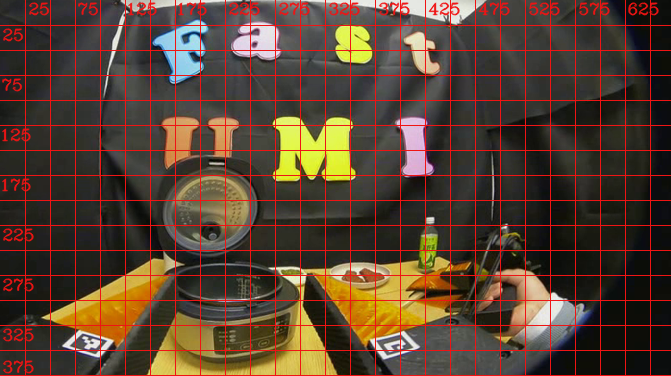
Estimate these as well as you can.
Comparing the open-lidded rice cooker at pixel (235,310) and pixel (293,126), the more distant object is pixel (293,126).
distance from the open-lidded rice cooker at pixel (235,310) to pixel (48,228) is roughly 856 millimetres
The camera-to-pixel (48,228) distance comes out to 531 millimetres.
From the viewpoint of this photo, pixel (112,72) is 790 millimetres away.
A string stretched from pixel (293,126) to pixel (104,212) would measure 926 millimetres.
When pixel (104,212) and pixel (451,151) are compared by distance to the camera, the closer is pixel (104,212).
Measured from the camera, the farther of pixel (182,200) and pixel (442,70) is pixel (442,70).
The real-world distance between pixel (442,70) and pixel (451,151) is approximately 494 millimetres.
